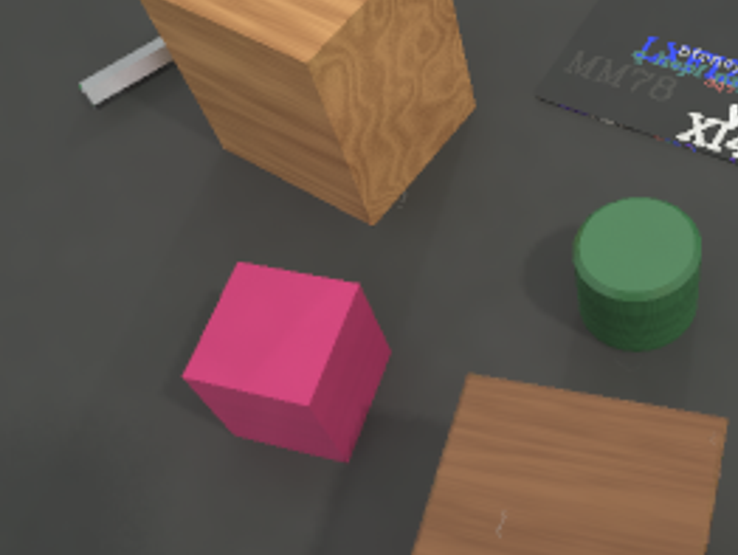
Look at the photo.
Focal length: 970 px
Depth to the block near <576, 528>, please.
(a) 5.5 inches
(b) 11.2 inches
(a) 5.5 inches
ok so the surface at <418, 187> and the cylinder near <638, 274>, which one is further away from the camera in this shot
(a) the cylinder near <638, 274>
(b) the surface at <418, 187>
(b) the surface at <418, 187>
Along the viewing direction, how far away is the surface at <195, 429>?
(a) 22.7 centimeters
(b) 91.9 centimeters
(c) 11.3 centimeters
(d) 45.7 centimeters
(a) 22.7 centimeters
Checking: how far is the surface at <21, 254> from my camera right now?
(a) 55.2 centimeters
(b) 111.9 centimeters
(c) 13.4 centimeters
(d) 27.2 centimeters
(d) 27.2 centimeters
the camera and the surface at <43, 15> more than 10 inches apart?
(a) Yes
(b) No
(a) Yes
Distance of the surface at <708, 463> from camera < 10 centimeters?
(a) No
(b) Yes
(a) No
